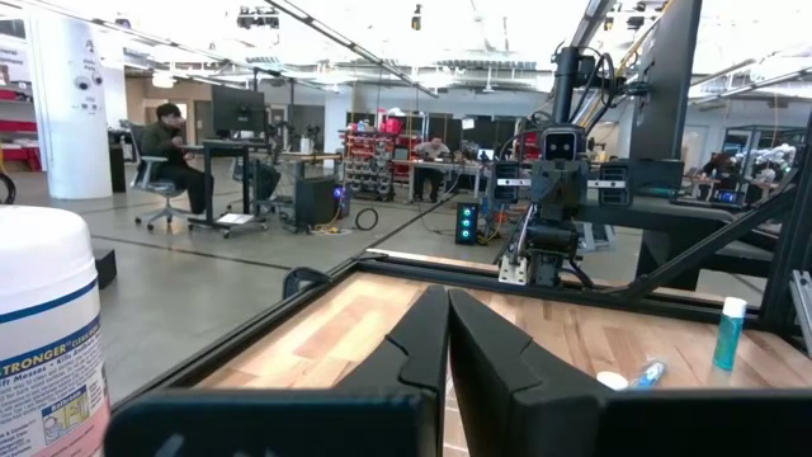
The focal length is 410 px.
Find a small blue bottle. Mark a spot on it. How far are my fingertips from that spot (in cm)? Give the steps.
Where the fingertips would meet: at (447, 303), depth ≈ 11.0 cm
Small blue bottle: at (731, 324), depth ≈ 47.7 cm
Ahead = object depth − fingertip depth = 47.7 − 11.0 = 36.7 cm
Right of the fingertips ≈ 36.8 cm
Down from the fingertips ≈ 9.0 cm
Distance = √(ahead² + right² + down²) = √(36.7² + 36.8² + 9.0²) = 52.7 cm
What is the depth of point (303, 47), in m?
4.751
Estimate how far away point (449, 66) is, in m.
4.770
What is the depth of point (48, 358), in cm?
16.4
